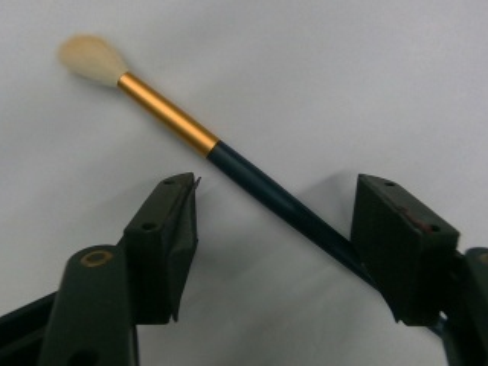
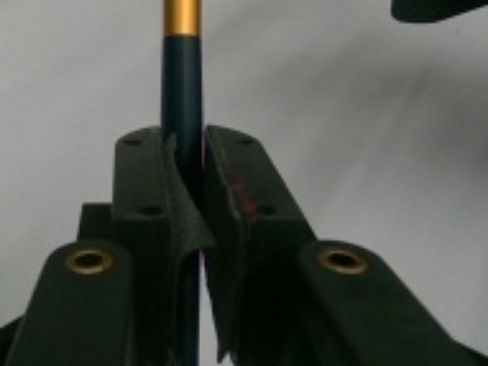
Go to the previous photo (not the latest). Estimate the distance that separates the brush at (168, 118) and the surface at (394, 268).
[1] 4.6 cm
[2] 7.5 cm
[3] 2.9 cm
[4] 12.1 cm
2
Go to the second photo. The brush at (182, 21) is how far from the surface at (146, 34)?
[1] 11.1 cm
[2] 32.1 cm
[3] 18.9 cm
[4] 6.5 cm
3
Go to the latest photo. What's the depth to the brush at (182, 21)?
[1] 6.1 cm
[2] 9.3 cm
2
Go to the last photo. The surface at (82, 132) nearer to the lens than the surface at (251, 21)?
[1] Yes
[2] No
1
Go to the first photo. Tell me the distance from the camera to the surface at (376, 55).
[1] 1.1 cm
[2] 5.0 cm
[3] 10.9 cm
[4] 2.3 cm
3
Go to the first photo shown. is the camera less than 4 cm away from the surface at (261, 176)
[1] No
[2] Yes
1
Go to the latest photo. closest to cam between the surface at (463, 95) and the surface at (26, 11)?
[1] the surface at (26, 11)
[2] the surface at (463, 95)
1
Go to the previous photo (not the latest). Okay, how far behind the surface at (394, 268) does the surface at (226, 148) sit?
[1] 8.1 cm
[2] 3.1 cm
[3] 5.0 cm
2
